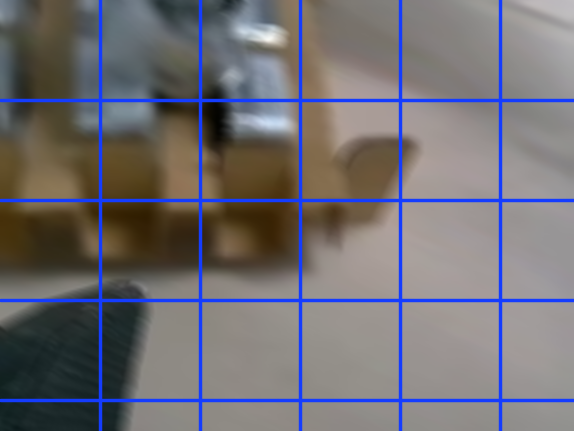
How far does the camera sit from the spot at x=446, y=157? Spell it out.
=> Three hundred thirty-three millimetres
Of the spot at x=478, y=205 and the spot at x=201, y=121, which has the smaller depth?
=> The spot at x=201, y=121
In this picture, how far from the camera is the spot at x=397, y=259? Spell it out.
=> Two hundred ninety-seven millimetres
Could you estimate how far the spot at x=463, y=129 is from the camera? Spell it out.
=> Three hundred forty-five millimetres
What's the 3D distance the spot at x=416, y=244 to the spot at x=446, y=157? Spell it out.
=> Fifty-two millimetres
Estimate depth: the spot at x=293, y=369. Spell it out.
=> Two hundred sixty-five millimetres
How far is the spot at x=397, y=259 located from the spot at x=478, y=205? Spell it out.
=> Fifty millimetres
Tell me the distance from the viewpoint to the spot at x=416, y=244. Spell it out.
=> Three hundred three millimetres
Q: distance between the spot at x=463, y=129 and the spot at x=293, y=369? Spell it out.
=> One hundred forty-seven millimetres
